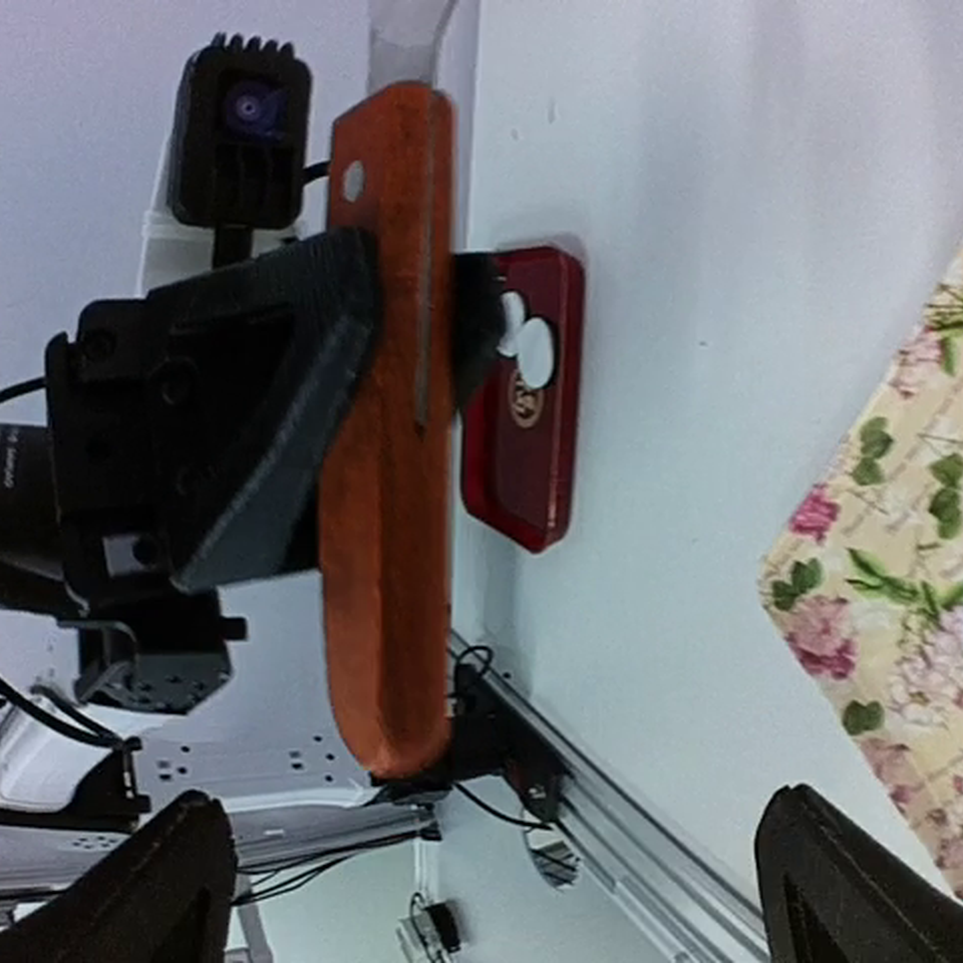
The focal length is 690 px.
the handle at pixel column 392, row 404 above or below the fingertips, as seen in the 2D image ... above
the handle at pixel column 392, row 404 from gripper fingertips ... 2.6 inches
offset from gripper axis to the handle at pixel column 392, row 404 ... left 0.7 inches and up 2.1 inches
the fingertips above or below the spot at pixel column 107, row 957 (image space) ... above
